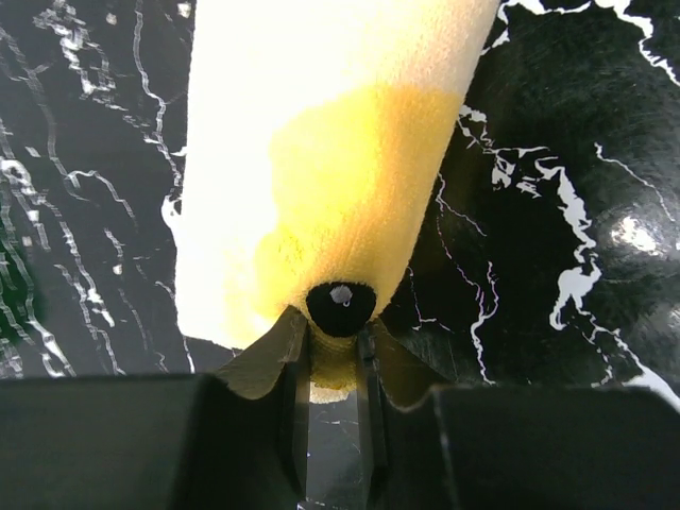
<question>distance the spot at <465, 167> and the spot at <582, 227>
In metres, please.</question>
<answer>0.040 metres</answer>
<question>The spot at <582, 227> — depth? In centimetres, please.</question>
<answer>12.4 centimetres</answer>
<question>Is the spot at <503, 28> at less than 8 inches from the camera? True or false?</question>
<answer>True</answer>
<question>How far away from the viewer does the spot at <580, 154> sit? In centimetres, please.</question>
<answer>12.1 centimetres</answer>
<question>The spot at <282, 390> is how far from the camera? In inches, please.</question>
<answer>2.9 inches</answer>
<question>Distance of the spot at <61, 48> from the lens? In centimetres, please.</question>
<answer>21.9 centimetres</answer>
